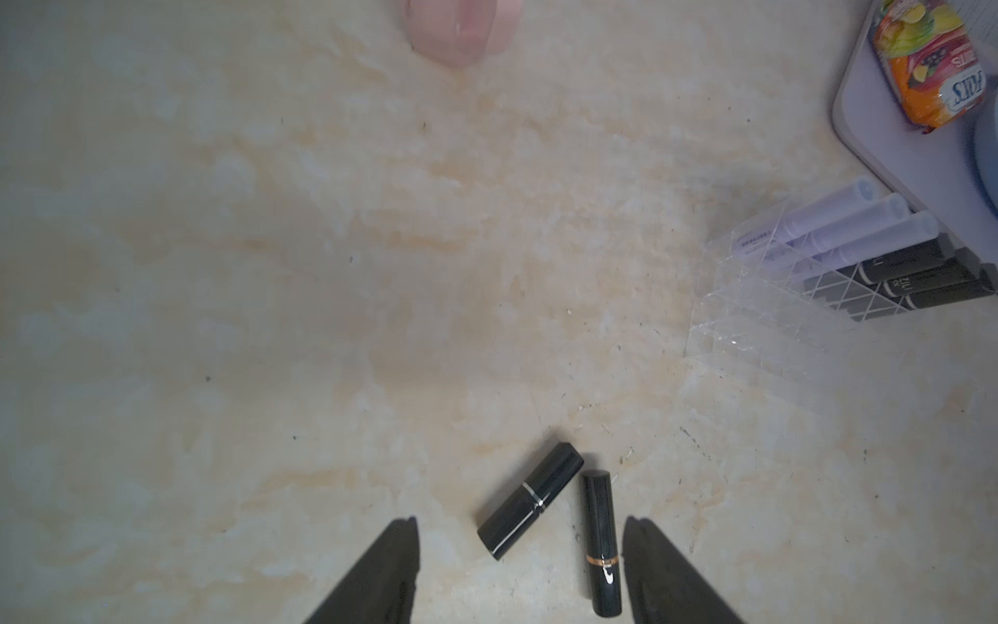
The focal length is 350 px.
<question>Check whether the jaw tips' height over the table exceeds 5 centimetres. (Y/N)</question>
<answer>Y.</answer>
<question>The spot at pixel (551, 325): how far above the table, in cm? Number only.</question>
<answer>0.0</answer>
